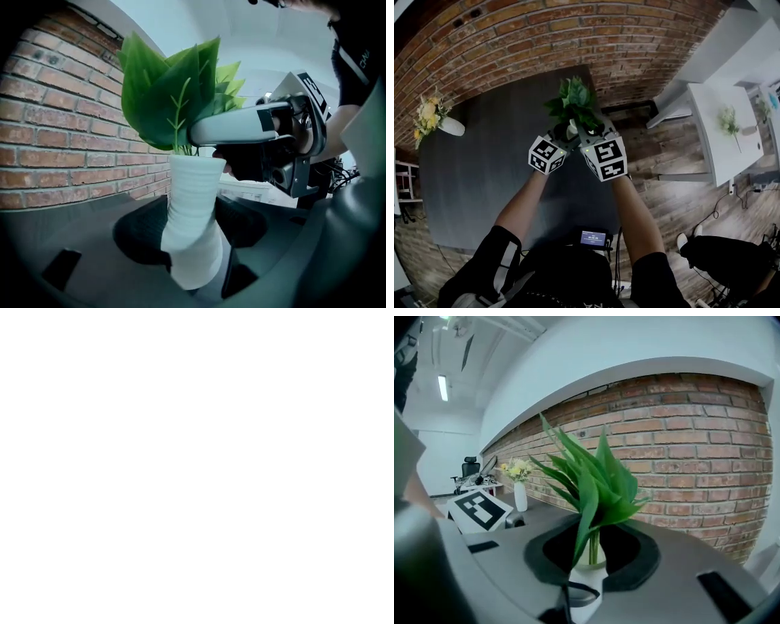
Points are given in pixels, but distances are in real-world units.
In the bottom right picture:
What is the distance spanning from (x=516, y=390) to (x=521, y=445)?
0.586m

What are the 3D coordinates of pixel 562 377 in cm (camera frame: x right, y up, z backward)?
(-14.2, 49.1, -42.6)

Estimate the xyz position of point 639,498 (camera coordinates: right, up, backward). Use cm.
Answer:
(22.8, -12.6, -40.6)

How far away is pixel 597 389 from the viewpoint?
47.0cm

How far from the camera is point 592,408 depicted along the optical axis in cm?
49.9

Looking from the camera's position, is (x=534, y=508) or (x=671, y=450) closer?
(x=671, y=450)

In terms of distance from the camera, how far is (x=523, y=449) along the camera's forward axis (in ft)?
2.992

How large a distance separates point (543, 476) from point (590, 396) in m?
0.624

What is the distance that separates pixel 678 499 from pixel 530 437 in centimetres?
108.0

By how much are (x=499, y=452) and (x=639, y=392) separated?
196.2 centimetres

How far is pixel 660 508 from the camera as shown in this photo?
1.186 ft

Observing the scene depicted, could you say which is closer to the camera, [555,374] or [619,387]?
[619,387]

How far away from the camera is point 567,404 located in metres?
0.589

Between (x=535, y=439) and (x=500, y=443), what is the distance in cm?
115.8

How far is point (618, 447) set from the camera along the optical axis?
447mm

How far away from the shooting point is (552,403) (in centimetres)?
57.0

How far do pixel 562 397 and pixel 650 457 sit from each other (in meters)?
0.569

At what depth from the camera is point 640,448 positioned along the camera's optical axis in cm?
39.2

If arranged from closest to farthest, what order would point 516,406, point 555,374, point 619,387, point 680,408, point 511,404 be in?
1. point 680,408
2. point 619,387
3. point 555,374
4. point 516,406
5. point 511,404

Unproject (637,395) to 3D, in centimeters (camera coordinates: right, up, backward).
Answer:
(22.9, 34.4, -37.3)

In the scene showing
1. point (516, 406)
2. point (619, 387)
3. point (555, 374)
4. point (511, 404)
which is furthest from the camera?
point (511, 404)

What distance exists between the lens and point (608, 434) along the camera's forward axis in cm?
46.5

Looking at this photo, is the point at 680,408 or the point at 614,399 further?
the point at 614,399
